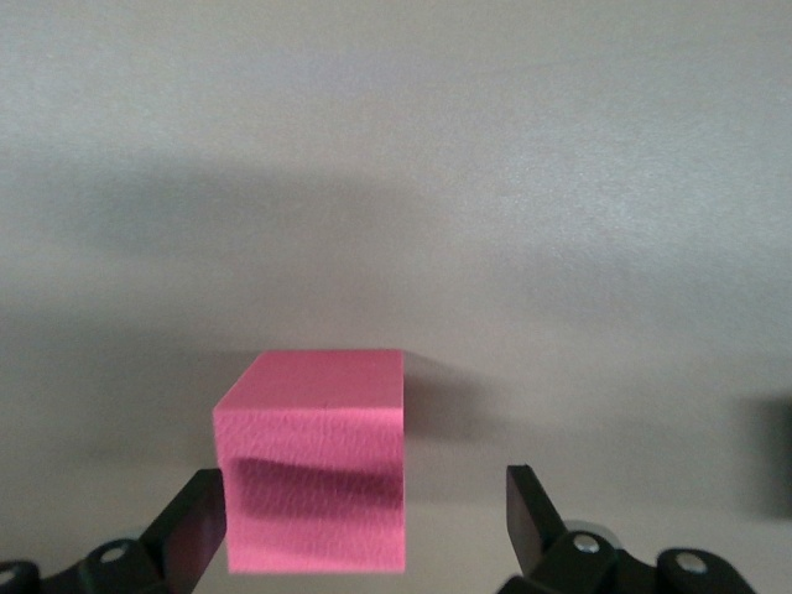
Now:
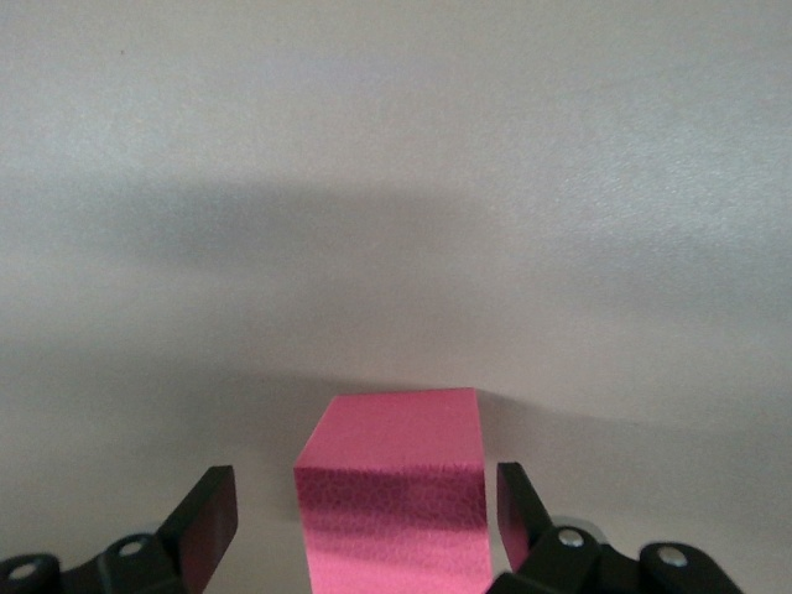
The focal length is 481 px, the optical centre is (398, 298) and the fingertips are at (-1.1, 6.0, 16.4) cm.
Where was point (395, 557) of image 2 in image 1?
[310, 504]
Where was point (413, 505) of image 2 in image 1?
[332, 451]
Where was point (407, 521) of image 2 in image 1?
[325, 466]
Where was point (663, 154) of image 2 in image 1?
[573, 138]
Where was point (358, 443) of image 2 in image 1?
[282, 391]
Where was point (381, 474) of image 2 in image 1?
[302, 418]
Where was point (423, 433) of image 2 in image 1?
[348, 385]
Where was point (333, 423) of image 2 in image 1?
[260, 373]
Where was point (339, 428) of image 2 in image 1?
[265, 378]
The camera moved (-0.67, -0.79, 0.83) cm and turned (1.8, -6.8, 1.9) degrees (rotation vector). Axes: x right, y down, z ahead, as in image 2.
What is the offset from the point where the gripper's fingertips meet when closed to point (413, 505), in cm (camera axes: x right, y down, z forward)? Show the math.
Same point in image 1: (332, 451)
Lens distortion: small
With the camera's turn undone = (332, 451) rotated by (-1.8, 6.8, -1.9) degrees = (394, 468)
Shift in y = 468 - 505 = -37 px
Pixels from centre = 468 - 298 = 170 px
Depth = (focal length · move down - pixels from centre · move ahead) / shift = (481 · (-0.79) - 170 · 0.83) / (-37) = (-379.99 - 141.1) / (-37) = -521.09 / (-37) = 14.1 cm
Right of the camera = (x - centre x) · depth / focal length = (413 - 398) · 14.1 / 481 = 0.4 cm
Down from the camera = (y - centre y) · depth / focal length = (505 - 298) · 14.1 / 481 = 6.1 cm
From the fingertips = (right, down, depth) - fingertips = (0.4, 6.1, 14.1) - (-1.1, 6.0, 16.4) = (1.5, 0.1, -2.3) cm
Would closing now pinch that exact spot? yes
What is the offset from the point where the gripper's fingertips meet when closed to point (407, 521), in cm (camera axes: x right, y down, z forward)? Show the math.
Same point in image 1: (325, 466)
Lens distortion: small
With the camera's turn undone = (325, 466) rotated by (-1.8, 6.8, -1.9) degrees = (388, 483)
Shift in y = 483 - 521 = -38 px
Pixels from centre = 483 - 298 = 185 px
Depth = (focal length · move down - pixels from centre · move ahead) / shift = (481 · (-0.79) - 185 · 0.83) / (-38) = (-379.99 - 153.55) / (-38) = -533.54 / (-38) = 14.0 cm
Right of the camera = (x - centre x) · depth / focal length = (407 - 398) · 14.0 / 481 = 0.3 cm
Down from the camera = (y - centre y) · depth / focal length = (521 - 298) · 14.0 / 481 = 6.5 cm
From the fingertips = (right, down, depth) - fingertips = (0.3, 6.5, 14.0) - (-1.1, 6.0, 16.4) = (1.4, 0.5, -2.4) cm
Would closing now pinch that exact spot? yes
